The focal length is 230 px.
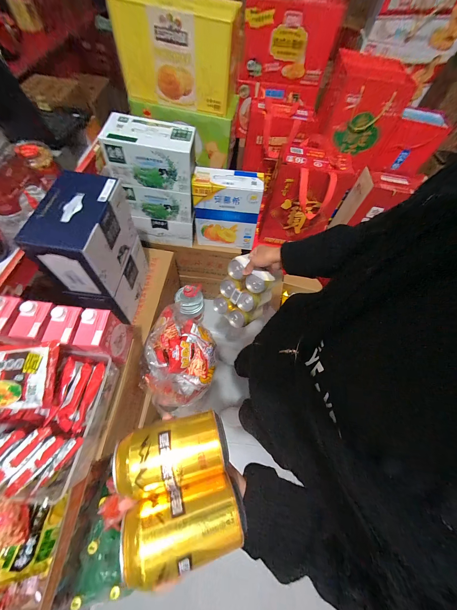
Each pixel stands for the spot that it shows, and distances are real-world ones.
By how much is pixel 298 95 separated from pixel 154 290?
123.4cm

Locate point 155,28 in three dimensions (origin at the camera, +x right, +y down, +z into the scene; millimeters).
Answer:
(-245, -923, 757)

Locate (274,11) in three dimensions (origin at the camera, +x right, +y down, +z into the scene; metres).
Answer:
(0.185, -1.183, 0.915)

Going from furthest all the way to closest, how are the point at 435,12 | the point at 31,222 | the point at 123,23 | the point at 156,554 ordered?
1. the point at 435,12
2. the point at 123,23
3. the point at 31,222
4. the point at 156,554

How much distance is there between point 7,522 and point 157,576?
591 millimetres

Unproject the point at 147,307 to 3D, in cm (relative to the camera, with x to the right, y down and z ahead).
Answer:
(-34.6, 1.1, 96.6)

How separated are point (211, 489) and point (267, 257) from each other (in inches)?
17.19

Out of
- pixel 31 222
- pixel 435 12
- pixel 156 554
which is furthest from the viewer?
pixel 435 12

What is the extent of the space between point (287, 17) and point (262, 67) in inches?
7.43

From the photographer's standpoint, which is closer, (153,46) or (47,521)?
(47,521)

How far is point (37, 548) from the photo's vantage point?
1.751ft

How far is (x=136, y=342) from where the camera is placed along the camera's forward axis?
76.5 cm

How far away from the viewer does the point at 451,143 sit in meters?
1.78

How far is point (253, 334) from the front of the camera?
146.7 centimetres

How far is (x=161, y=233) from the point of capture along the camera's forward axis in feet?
3.44

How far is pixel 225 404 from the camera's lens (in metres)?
1.27

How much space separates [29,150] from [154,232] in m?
0.47

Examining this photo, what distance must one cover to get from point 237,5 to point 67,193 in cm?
90.1

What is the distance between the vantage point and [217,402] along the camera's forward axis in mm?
1259

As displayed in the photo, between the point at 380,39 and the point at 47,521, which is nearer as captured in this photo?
the point at 47,521

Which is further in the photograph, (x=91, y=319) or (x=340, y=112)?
(x=340, y=112)

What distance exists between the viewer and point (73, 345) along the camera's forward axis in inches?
20.47

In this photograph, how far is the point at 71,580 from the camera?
29.00 inches
